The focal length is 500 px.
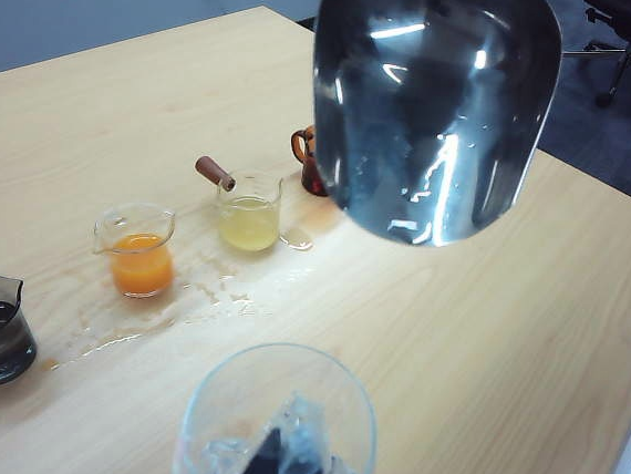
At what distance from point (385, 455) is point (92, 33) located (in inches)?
79.65

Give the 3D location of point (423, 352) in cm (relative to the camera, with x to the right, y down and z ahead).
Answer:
(9.4, 10.1, 43.4)

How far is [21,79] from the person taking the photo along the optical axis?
0.669 meters

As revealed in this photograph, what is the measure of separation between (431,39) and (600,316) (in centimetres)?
36.5

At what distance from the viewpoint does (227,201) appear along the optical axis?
0.500 m

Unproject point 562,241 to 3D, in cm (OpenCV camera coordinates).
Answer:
(28.2, 0.6, 56.5)

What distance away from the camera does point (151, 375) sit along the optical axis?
1.283 feet

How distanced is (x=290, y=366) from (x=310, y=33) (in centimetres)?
66.6

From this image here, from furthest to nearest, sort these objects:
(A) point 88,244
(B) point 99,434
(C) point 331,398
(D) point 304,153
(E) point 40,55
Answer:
1. (E) point 40,55
2. (D) point 304,153
3. (A) point 88,244
4. (C) point 331,398
5. (B) point 99,434

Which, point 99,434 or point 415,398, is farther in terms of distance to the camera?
point 415,398

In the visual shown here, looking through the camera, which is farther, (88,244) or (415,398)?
(88,244)

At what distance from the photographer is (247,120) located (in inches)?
26.31

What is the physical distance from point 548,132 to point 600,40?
138.1cm

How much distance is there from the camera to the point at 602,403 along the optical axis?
416 mm

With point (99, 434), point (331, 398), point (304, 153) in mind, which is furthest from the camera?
point (304, 153)

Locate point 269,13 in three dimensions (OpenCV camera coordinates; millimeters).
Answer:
(-83, -405, 930)

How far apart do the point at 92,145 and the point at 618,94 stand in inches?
115.11

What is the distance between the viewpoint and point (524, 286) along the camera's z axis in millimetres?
507

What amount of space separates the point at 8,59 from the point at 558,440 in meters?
1.971

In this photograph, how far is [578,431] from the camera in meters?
0.396

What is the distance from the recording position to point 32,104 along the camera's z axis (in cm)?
63.1

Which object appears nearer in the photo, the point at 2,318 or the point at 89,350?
the point at 2,318

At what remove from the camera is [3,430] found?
1.148 ft
